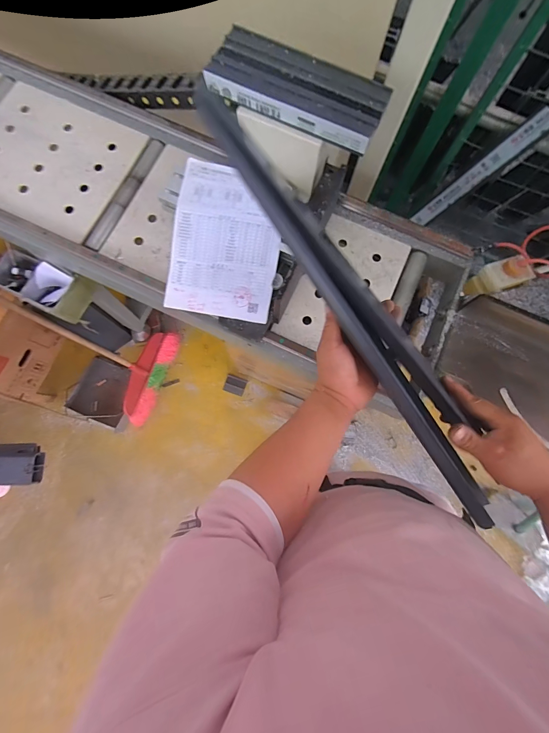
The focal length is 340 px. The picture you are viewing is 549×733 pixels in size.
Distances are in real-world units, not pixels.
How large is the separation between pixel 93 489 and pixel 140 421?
0.354 meters

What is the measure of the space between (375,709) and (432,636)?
0.067 meters

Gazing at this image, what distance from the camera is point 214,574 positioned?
0.869ft

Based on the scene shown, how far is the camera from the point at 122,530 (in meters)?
1.380

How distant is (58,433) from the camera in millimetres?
1378

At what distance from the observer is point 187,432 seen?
145.6cm

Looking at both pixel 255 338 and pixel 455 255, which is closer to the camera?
pixel 255 338

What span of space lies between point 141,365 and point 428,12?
1.241 meters

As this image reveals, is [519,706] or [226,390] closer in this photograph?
[519,706]

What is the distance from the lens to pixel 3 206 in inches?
28.12

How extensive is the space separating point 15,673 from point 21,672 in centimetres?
2.5

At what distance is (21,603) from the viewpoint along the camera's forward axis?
49.93 inches

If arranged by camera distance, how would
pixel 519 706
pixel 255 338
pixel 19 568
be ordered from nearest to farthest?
1. pixel 519 706
2. pixel 255 338
3. pixel 19 568

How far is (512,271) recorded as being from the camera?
2.326 feet

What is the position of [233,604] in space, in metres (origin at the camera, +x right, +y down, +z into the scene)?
(-0.028, 0.165, 0.233)

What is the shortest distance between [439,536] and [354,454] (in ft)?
3.608

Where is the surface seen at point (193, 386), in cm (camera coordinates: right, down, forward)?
(-35.1, 8.6, 145.9)

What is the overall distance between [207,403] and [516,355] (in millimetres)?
1122

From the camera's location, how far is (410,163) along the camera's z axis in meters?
1.180

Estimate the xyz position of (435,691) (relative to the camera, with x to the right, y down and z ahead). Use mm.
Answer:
(84, 169, 175)

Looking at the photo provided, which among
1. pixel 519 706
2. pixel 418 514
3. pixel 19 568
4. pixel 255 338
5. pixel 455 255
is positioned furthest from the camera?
pixel 19 568

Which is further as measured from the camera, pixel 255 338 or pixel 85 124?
pixel 85 124

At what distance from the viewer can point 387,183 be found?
1.270m
